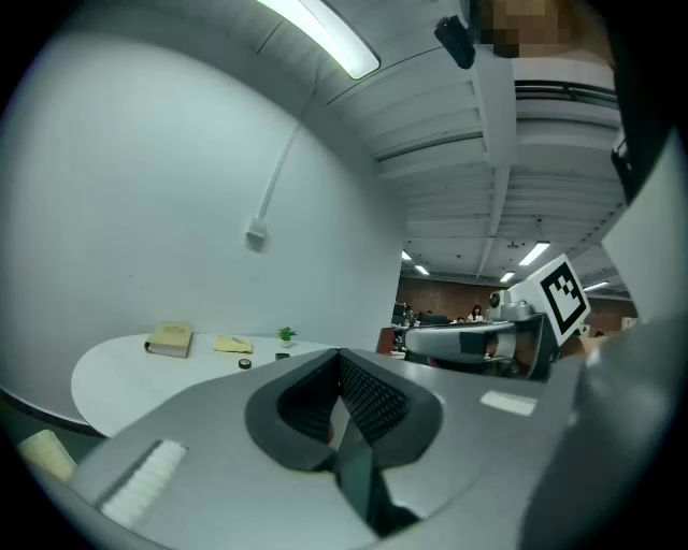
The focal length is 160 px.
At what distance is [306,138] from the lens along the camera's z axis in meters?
0.949

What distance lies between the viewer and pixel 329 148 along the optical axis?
3.632ft

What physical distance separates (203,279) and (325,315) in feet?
2.824

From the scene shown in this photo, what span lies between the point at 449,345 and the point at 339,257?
121.8 cm

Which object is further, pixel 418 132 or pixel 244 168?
pixel 418 132

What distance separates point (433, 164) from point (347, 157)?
31.59 inches

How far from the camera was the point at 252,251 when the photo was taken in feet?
2.647

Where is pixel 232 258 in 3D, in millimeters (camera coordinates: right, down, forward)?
(-545, -68, 734)

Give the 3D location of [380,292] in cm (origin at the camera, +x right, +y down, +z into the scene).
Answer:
(46.6, 24.7, 186.1)

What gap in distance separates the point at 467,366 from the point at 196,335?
95.0cm

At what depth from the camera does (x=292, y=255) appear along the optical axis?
39.16 inches

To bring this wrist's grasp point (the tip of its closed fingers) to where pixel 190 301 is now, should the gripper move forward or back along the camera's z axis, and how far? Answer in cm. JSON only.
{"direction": "forward", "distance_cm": 48.5}

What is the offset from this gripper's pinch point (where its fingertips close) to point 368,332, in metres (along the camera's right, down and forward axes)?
(0.307, 0.636, 1.643)

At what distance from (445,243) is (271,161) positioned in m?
3.643

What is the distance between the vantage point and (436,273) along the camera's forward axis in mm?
4876

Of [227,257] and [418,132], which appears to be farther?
[418,132]

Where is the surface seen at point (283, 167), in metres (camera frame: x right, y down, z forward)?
(-0.350, -0.646, 0.867)

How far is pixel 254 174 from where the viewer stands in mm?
750

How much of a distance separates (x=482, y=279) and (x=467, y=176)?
4434 mm

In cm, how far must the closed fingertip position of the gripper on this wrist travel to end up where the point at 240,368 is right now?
62.3

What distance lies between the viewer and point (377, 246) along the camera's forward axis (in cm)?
173.2

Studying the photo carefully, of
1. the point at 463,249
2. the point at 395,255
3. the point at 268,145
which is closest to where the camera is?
the point at 268,145

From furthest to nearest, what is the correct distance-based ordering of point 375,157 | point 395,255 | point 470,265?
1. point 470,265
2. point 395,255
3. point 375,157

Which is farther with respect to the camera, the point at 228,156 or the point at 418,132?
the point at 418,132

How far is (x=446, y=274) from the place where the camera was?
4.773 m

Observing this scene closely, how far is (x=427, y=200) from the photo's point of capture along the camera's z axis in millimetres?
2060

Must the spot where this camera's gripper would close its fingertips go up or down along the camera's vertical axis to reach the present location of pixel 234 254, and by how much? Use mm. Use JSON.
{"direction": "up", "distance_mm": 143}
